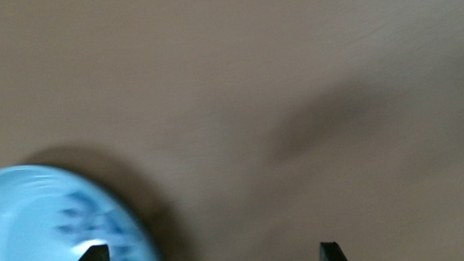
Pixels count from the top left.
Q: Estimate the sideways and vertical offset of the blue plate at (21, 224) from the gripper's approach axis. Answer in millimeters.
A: Left 167 millimeters and down 43 millimeters.
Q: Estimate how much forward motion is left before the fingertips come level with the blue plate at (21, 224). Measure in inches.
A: 4.9 inches.
